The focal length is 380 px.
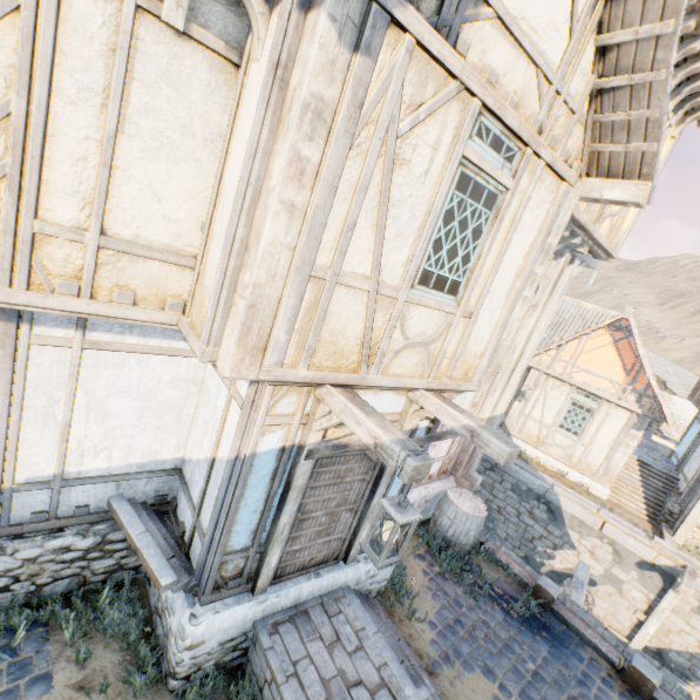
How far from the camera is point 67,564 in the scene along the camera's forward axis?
4663 mm

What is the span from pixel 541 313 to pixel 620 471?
10.3 metres

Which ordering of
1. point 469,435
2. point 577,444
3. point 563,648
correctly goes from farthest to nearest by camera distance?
1. point 577,444
2. point 563,648
3. point 469,435

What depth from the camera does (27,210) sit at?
2.85 m

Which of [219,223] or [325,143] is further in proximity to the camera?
[219,223]

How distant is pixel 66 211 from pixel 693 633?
55.9 ft

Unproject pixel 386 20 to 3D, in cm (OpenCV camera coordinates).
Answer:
(25, -230, 263)

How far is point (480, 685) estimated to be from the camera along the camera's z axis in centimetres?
557

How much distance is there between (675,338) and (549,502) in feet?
280

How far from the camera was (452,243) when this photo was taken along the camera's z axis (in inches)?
156

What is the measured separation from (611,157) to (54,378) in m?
7.05

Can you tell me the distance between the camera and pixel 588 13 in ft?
12.9

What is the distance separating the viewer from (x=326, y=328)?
3481 mm

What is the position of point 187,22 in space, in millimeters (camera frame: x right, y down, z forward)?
(-1270, -2550, 2933)

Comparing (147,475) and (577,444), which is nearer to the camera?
(147,475)

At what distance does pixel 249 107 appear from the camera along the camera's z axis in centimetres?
301

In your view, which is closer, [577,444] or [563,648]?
[563,648]

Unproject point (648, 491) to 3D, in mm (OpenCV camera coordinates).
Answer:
(10895, 5172, 13684)

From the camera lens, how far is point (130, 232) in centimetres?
331

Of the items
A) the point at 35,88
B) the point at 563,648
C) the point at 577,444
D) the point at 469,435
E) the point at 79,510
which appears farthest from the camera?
the point at 577,444

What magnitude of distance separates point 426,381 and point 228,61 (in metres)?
3.74

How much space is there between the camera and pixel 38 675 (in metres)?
4.02

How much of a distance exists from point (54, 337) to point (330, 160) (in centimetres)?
327
